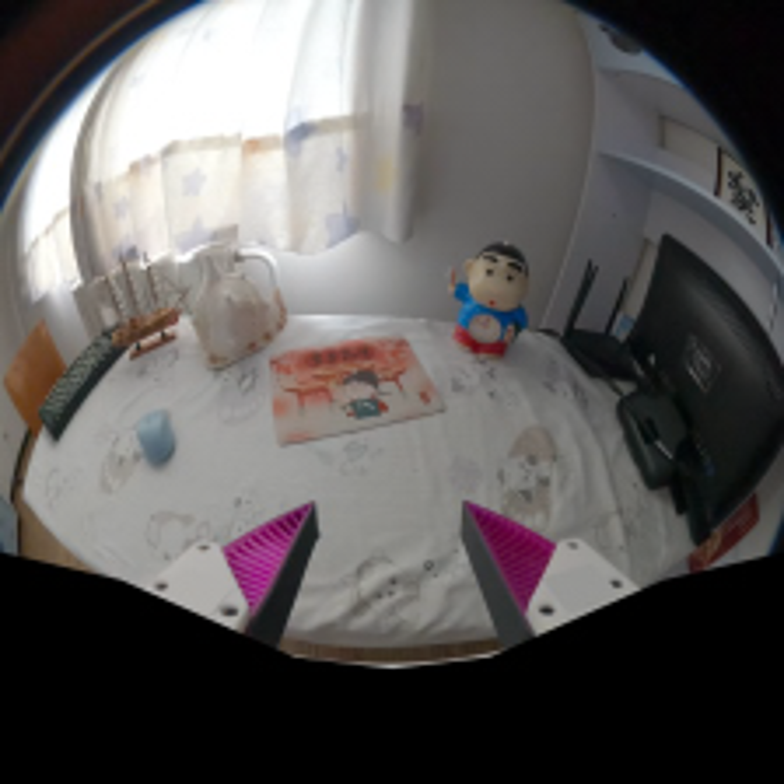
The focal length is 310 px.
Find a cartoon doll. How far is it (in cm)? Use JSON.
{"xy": [491, 302], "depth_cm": 48.5}
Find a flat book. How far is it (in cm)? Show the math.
Pixel: (351, 383)
Edge pixels: (276, 400), (423, 371)
Apparent span = sqrt((423 - 276)**2 + (400 - 371)**2) = 150 px
Actual span ~ 25.5 cm
Distance = focal length * actual span / apparent span = 310 * 25.5 / 150 = 52.7 cm
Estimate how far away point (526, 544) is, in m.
0.102
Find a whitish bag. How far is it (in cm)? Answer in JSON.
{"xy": [236, 309], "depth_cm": 45.6}
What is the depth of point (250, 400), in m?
0.454
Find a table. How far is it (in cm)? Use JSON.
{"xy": [561, 474], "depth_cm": 41.1}
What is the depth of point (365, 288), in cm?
82.9
